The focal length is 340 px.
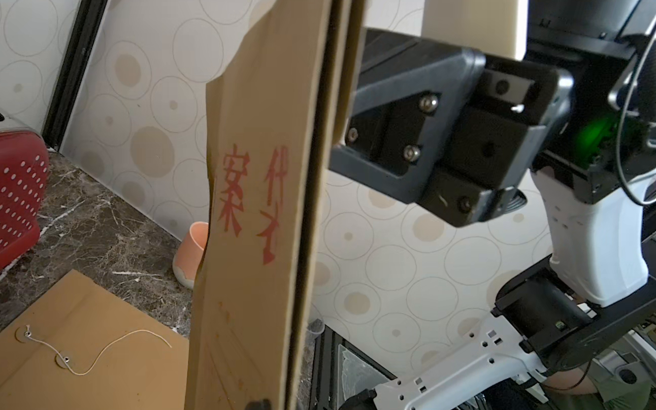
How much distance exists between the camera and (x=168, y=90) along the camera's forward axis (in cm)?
66.6

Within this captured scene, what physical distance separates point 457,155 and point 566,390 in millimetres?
1561

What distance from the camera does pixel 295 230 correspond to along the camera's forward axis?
6.8 cm

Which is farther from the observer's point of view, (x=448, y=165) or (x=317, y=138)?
(x=448, y=165)

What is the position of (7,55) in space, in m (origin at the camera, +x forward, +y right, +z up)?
(0.507, -0.541, 0.239)

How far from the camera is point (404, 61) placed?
15.3cm

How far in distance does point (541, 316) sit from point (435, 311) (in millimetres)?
371

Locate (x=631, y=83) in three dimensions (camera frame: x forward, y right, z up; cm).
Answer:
(22.7, 16.7, 6.3)

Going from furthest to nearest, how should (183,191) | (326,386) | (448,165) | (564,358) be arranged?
(183,191) → (326,386) → (564,358) → (448,165)

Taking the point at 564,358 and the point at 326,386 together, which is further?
the point at 326,386

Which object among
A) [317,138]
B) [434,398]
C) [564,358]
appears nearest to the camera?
[317,138]

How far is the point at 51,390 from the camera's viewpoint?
1.100ft

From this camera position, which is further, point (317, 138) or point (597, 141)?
point (597, 141)

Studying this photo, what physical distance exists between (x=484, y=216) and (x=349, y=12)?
5.24 inches

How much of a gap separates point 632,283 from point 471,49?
364 mm

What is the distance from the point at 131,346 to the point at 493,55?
51.1cm

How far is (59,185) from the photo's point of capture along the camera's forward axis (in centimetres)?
57.2

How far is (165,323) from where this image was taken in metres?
0.51

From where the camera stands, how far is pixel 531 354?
424mm

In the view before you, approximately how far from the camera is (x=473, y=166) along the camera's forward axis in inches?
6.61

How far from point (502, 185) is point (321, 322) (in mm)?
699

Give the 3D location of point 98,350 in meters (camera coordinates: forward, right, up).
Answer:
(0.403, -0.307, -0.183)

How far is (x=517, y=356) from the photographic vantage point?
1.395 ft
